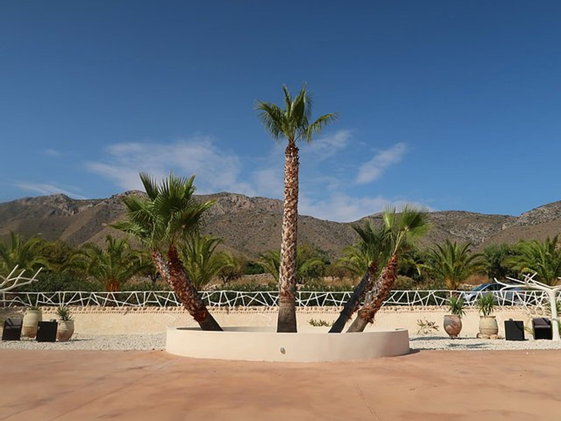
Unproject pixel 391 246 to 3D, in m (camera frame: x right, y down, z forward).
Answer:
(3.23, 1.03, 14.20)

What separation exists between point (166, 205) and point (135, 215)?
4.64ft

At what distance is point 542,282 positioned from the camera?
2977cm

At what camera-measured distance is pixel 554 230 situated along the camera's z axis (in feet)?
212

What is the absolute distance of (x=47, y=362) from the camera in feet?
36.2

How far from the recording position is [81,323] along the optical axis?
22625mm

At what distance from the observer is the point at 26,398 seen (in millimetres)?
6977

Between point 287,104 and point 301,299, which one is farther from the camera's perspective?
point 301,299

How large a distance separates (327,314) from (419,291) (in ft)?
19.7

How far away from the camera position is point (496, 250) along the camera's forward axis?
47.0 metres

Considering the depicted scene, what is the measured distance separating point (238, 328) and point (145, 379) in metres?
7.60

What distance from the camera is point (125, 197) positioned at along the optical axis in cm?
1436

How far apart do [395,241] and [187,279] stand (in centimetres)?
592

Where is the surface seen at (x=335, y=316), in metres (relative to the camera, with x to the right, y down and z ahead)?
(2.67, 5.09, 23.64)

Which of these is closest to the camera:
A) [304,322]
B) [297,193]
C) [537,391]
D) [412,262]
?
[537,391]

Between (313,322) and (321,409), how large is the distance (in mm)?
14212

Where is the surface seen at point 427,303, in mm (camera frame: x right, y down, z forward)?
(7941, 4998, 26422)

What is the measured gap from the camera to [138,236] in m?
13.8

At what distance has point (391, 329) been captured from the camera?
1452 cm

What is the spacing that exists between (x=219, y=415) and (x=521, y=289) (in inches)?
1081

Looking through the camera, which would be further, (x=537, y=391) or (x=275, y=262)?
(x=275, y=262)

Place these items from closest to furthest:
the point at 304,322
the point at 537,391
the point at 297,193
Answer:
the point at 537,391 < the point at 297,193 < the point at 304,322

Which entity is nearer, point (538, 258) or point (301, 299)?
point (301, 299)
